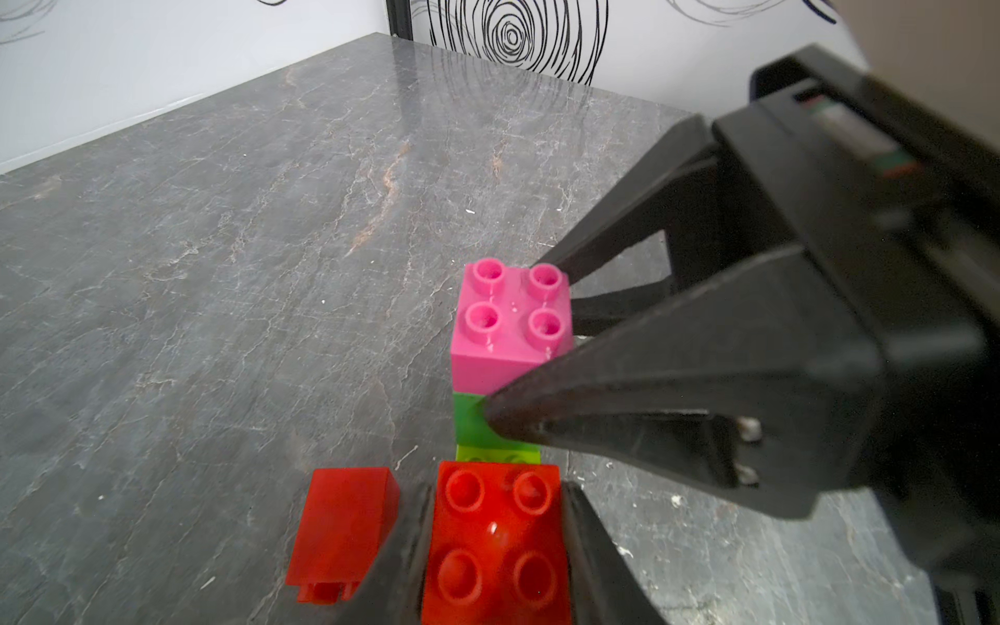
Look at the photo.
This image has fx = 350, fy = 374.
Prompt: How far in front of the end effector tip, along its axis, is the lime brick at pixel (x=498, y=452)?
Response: 2.3 centimeters.

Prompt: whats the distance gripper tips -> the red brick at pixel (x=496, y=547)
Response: 1.5 centimeters.

